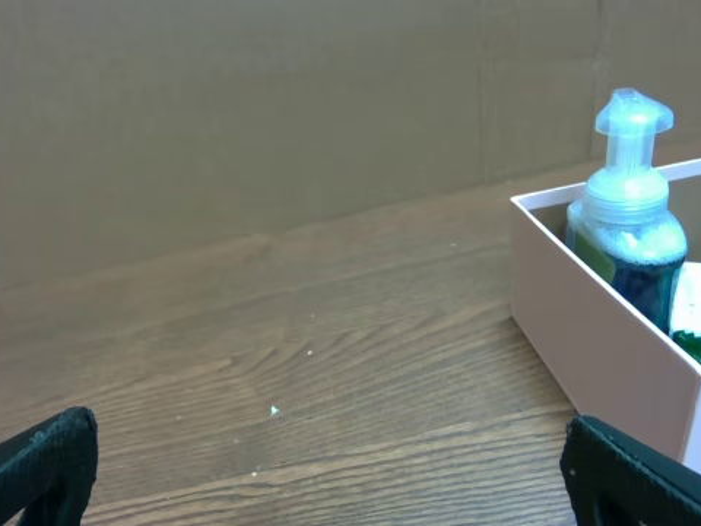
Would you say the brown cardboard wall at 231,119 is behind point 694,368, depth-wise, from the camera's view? Yep
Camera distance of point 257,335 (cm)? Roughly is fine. 42
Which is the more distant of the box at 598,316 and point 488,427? point 488,427
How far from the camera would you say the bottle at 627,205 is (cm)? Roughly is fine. 26
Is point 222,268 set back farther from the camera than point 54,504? Yep
